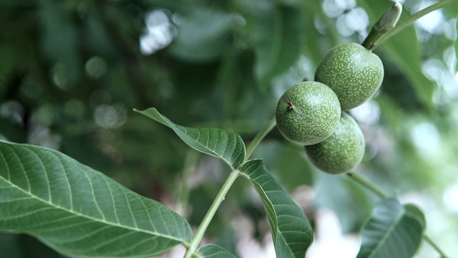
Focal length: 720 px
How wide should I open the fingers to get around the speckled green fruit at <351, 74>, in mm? Around 39 mm
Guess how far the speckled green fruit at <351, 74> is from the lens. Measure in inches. Around 17.7 in
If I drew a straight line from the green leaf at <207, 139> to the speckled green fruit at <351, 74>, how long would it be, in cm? Around 10.1 cm
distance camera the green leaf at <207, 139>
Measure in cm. Around 43.1 cm
